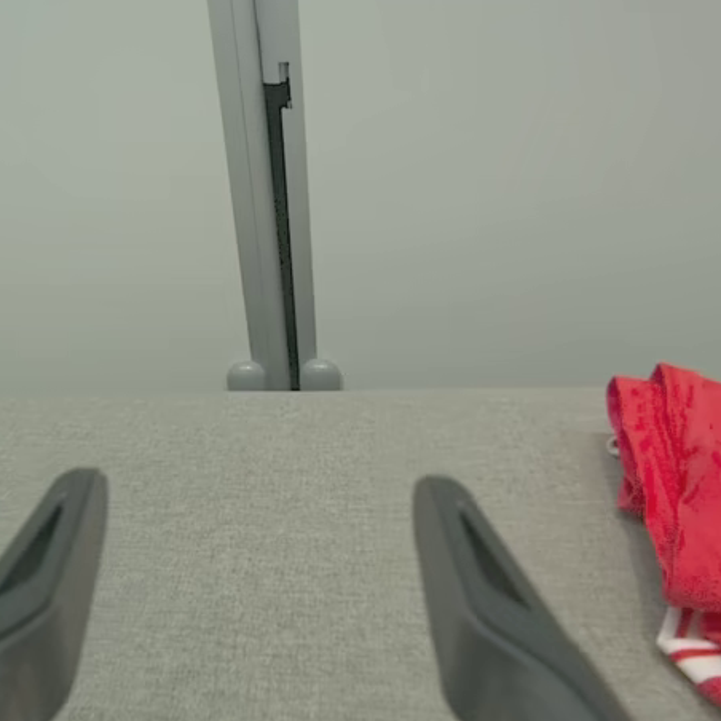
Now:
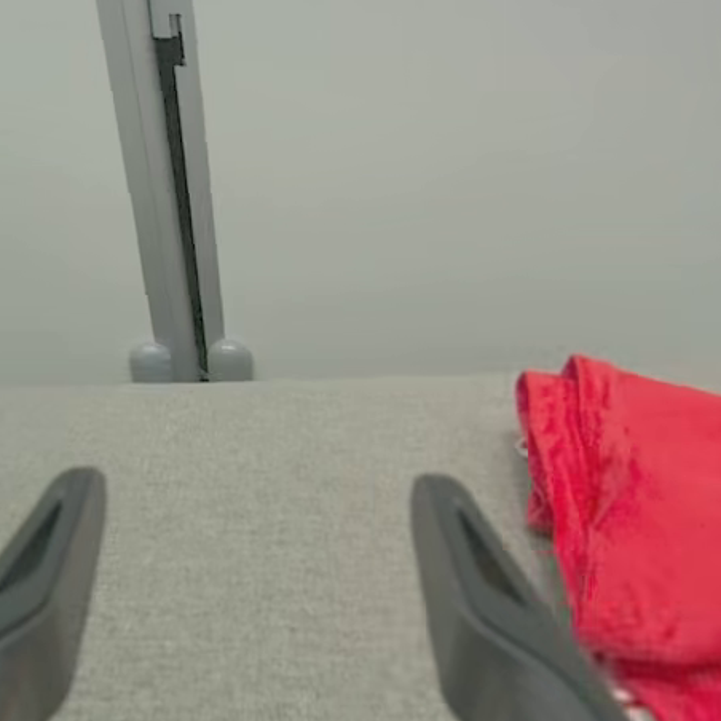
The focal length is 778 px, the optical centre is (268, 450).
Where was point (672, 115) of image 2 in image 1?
out of view
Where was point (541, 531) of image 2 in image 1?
[631, 512]
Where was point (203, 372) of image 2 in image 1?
[293, 387]
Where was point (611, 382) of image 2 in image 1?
[695, 386]
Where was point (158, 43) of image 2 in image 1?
[267, 88]
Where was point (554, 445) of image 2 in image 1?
[643, 439]
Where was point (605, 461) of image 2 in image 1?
[690, 452]
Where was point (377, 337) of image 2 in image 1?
[461, 357]
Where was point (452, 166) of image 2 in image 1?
[537, 197]
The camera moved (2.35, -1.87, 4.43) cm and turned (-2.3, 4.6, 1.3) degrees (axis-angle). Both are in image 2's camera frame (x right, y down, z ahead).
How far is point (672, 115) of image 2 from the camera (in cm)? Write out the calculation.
In image 1: out of view, so can't triangulate
Estimated depth ≈ 54.9 cm
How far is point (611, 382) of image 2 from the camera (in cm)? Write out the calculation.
In image 1: (695, 386)
Lens distortion: small
Without the rotation = (695, 386) rotated by (2.3, -4.6, -1.3) degrees = (617, 349)
Disparity in y = 349 − 382 = -33 px
Pixels from centre = 349 − 450 = -101 px
Depth = (focal length × move down − pixels from centre × move ahead) ÷ disparity = (778 × (-1.87) − (-101) × 4.43) ÷ (-33) = (-1454.86 − (-447.43)) ÷ (-33) = -1007.43 ÷ (-33) = 30.5 cm
